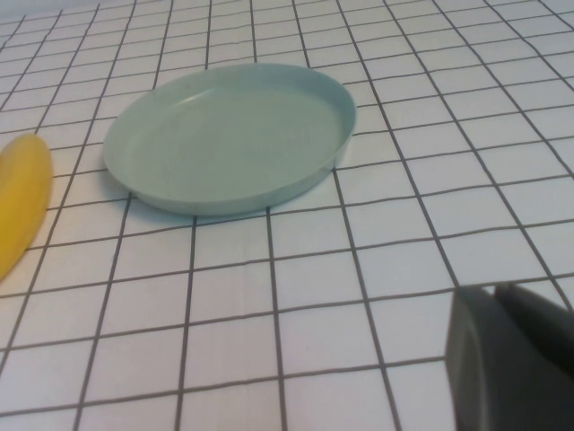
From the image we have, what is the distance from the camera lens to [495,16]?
537 millimetres

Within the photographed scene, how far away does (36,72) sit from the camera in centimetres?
57.1

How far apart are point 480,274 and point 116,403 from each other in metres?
0.200

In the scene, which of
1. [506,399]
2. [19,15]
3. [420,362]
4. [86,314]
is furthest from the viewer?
[19,15]

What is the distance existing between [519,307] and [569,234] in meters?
0.241

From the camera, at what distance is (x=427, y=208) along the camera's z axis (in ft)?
1.124

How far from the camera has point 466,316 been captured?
0.099m

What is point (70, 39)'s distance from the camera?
630mm

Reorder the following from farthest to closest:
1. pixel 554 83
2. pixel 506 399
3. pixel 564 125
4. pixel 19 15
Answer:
pixel 19 15 → pixel 554 83 → pixel 564 125 → pixel 506 399

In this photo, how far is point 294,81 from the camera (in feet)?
1.501

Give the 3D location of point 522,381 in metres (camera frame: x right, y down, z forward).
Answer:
(0.031, 0.020, 0.072)

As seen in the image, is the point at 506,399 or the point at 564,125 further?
the point at 564,125

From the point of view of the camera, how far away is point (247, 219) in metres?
0.353

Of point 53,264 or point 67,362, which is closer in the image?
point 67,362

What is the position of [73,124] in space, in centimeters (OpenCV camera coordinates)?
(-18.3, -8.9, 47.6)

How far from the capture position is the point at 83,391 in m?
0.272

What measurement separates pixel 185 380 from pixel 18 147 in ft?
0.757

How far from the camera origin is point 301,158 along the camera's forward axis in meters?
0.389

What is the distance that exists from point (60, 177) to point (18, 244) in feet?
0.302

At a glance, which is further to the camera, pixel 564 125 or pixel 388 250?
pixel 564 125

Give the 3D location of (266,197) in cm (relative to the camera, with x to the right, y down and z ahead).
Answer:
(-1.2, -1.9, 34.5)

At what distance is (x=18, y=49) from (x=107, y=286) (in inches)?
17.08
